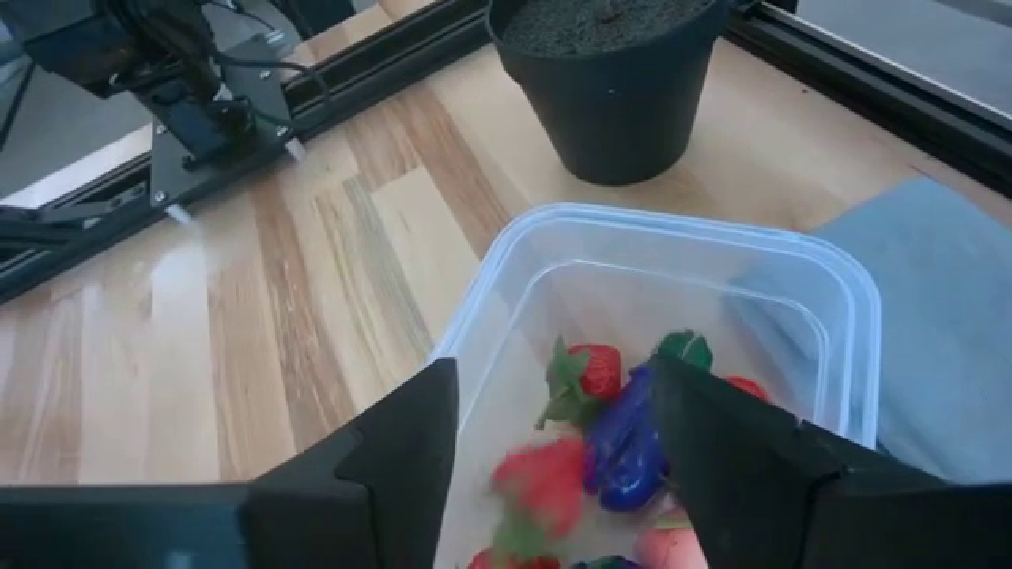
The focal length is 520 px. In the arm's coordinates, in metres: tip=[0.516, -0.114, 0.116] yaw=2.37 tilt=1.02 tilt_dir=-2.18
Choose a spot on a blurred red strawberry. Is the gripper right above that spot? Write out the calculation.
Blurred red strawberry: pixel (541, 473)
Where the gripper would land: (605, 494)
Error right in the picture ≈ -0.024 m
Error up in the picture ≈ 0.010 m
Picture right, in the arm's axes = (cos(yaw), sin(yaw)) = (cos(2.37), sin(2.37)) = (-0.717, 0.697)
Picture up, in the arm's axes = (-sin(yaw), cos(yaw)) = (-0.697, -0.717)
Move = error right × picture right + error up × picture up = -0.024 × (-0.717, 0.697) + 0.010 × (-0.697, -0.717) = (0.010, -0.024) m
New position = tip + move = (0.516, -0.114) + (0.010, -0.024) = (0.526, -0.138) m
Length of the move = √(0.010² + (-0.024)²) = 0.026 m
Lined up (within 0.02 m)? 0.026 ≥ 0.02, so no
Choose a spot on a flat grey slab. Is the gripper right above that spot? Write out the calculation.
Flat grey slab: pixel (947, 301)
Where the gripper would land: (605, 494)
Error right in the picture ≈ 0.141 m
Error up in the picture ≈ 0.066 m
Picture right, in the arm's axes = (cos(yaw), sin(yaw)) = (cos(2.37), sin(2.37)) = (-0.717, 0.697)
Picture up, in the arm's axes = (-sin(yaw), cos(yaw)) = (-0.697, -0.717)
Move = error right × picture right + error up × picture up = 0.141 × (-0.717, 0.697) + 0.066 × (-0.697, -0.717) = (-0.147, 0.051) m
New position = tip + move = (0.516, -0.114) + (-0.147, 0.051) = (0.369, -0.063) m
Length of the move = √((-0.147)² + 0.051²) = 0.156 m
Lined up (within 0.02 m)? 0.156 ≥ 0.02, so no
